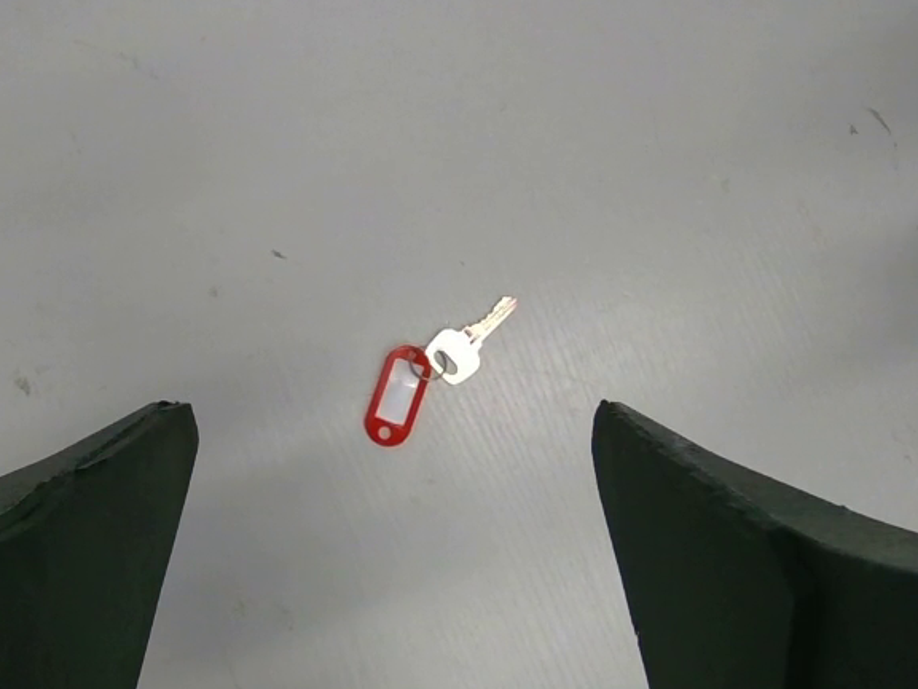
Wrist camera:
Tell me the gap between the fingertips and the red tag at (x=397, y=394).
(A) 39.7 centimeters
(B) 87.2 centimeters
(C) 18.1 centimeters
C
